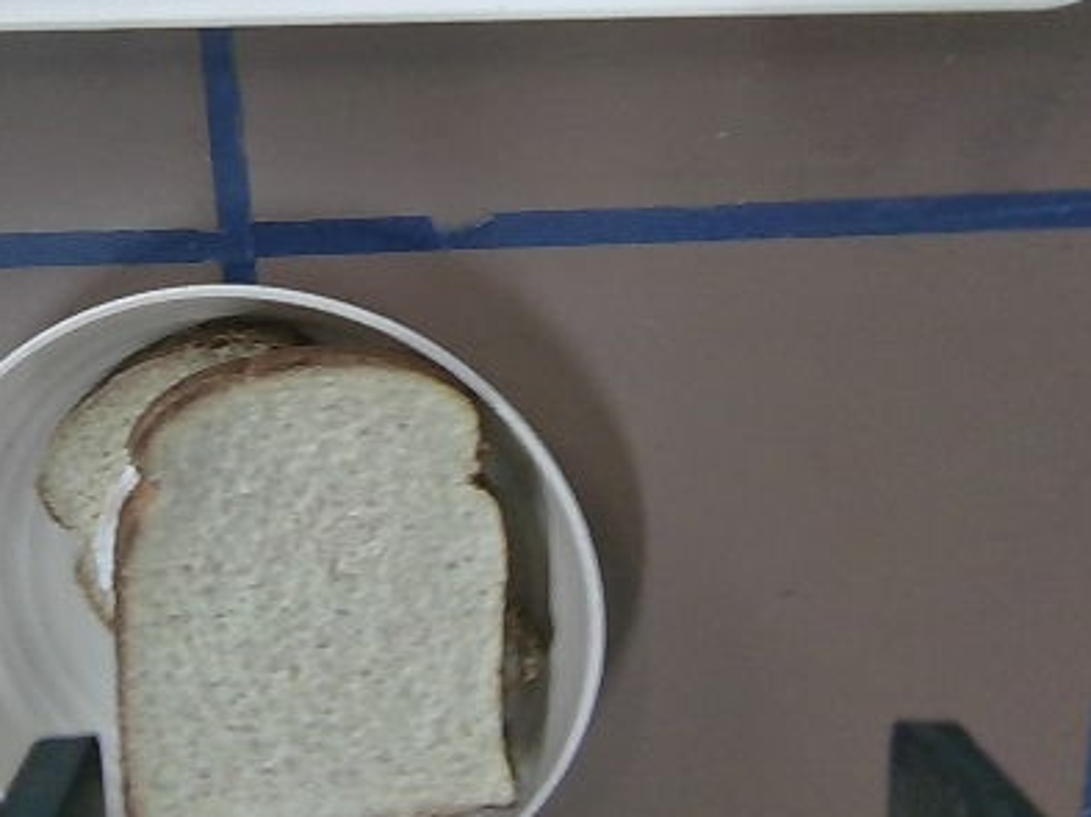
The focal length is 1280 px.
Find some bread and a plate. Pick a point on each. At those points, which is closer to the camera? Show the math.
Bread: pixel (311, 530), depth ≈ 33.2 cm
Plate: pixel (15, 660), depth ≈ 39.0 cm
Depths: 33.2 < 39.0
Closer to the camera: bread
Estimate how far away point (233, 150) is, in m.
0.35
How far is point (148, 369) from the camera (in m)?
0.35
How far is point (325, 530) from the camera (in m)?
0.33
